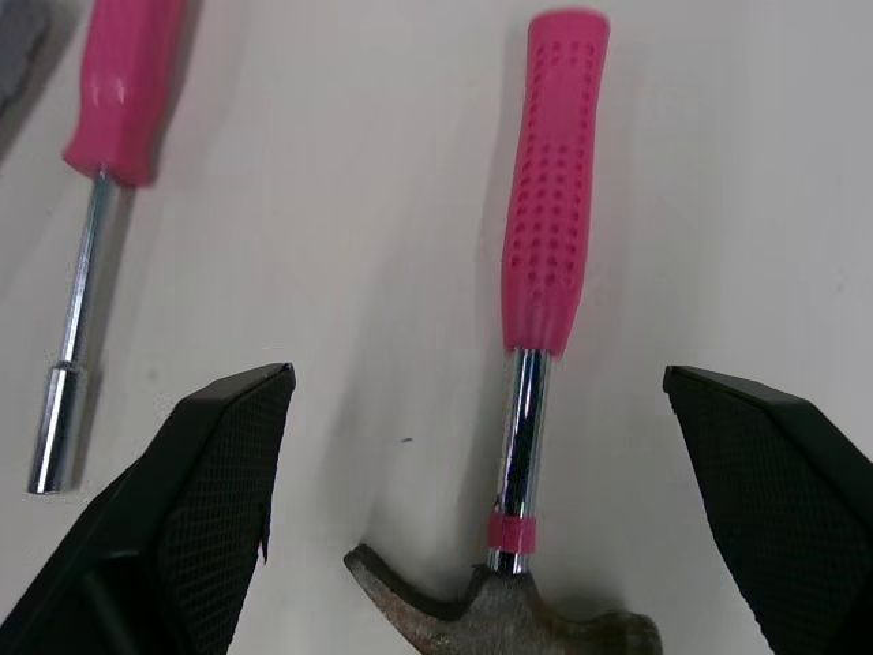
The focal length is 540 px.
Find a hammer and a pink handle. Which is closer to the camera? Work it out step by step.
Hammer: pixel (501, 617), depth ≈ 11.5 cm
Pink handle: pixel (550, 205), depth ≈ 13.9 cm
Depths: 11.5 < 13.9
Closer to the camera: hammer
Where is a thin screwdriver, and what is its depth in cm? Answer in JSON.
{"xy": [131, 47], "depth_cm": 15.5}
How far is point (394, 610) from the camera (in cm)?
11.9
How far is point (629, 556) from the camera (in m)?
0.124
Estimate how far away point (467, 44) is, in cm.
16.5
